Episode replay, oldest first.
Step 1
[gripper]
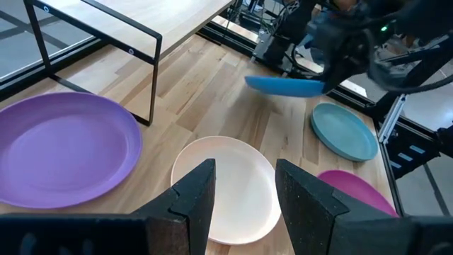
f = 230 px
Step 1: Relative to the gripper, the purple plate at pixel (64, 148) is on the left.
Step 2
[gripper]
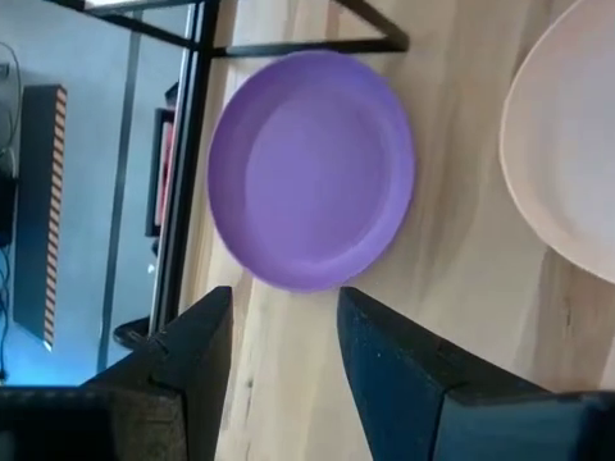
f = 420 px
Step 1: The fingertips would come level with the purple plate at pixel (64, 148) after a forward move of 20.6 cm.
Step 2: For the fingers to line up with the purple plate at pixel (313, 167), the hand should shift 4.1 cm right.
